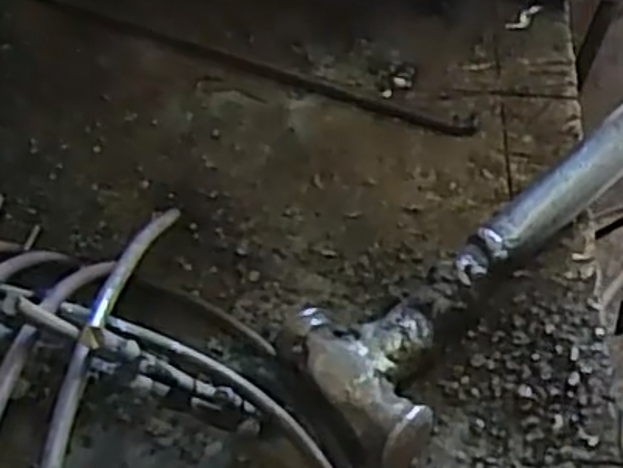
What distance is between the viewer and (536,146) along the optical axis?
1.229ft

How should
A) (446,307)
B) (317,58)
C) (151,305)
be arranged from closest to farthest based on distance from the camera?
(446,307) → (151,305) → (317,58)

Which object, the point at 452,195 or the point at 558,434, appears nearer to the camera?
the point at 558,434

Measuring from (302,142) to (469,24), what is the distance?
0.296 feet

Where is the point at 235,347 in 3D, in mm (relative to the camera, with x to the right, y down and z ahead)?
(-28, 42, 354)

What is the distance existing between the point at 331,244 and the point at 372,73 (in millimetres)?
78

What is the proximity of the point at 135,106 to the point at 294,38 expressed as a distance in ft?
0.24

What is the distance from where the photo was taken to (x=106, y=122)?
1.290ft

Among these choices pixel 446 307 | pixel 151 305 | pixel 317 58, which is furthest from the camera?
pixel 317 58

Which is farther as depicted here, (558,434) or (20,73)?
(20,73)

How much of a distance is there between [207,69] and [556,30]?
0.15 meters

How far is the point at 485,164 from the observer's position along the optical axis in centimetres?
37.4

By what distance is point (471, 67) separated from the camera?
0.39 meters

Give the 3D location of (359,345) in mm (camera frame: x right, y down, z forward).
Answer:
(17, 39, 324)

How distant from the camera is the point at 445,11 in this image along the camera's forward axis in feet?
1.31

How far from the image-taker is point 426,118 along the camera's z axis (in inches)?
15.03

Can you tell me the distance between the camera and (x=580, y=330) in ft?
1.13

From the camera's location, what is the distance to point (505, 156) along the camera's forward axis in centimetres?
37.4

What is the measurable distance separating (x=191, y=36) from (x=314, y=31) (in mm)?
52

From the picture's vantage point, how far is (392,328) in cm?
32.7

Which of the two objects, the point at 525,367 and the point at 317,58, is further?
the point at 317,58

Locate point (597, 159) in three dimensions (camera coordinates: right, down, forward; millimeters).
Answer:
(108, -28, 347)

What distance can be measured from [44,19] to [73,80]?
0.109 ft
